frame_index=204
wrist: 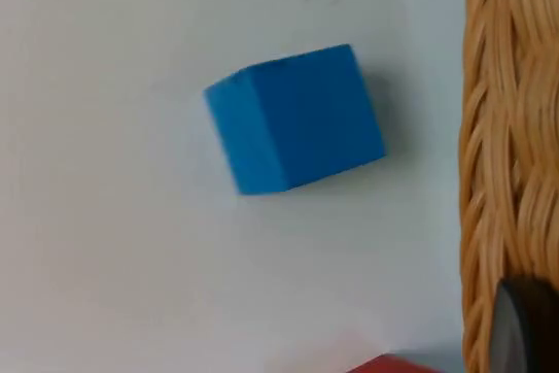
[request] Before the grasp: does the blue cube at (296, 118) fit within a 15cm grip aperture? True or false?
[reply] True.
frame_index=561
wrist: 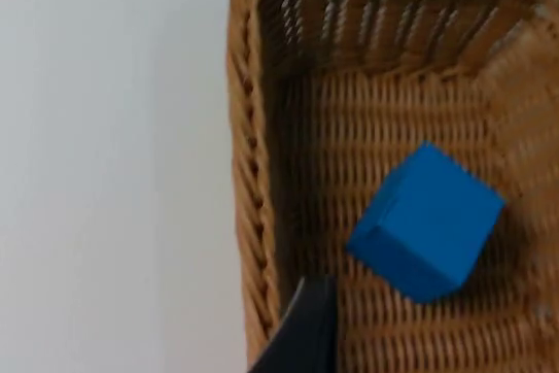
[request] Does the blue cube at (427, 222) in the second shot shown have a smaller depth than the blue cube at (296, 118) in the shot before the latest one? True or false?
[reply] False.
